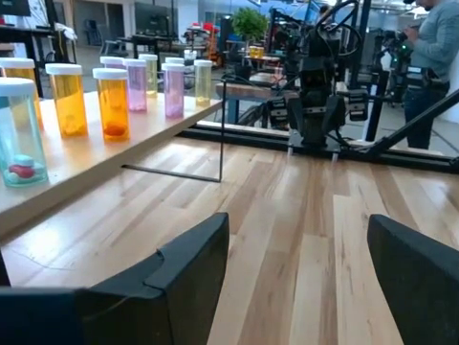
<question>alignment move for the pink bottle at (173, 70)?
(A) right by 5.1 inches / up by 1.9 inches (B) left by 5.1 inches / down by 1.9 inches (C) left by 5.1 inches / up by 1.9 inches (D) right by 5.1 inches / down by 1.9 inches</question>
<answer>(C)</answer>
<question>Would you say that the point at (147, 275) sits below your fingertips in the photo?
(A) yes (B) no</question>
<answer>(A)</answer>
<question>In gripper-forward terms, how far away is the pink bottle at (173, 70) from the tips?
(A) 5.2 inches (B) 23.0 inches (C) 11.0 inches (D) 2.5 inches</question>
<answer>(C)</answer>
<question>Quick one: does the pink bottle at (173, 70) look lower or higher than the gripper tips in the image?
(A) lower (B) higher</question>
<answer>(B)</answer>
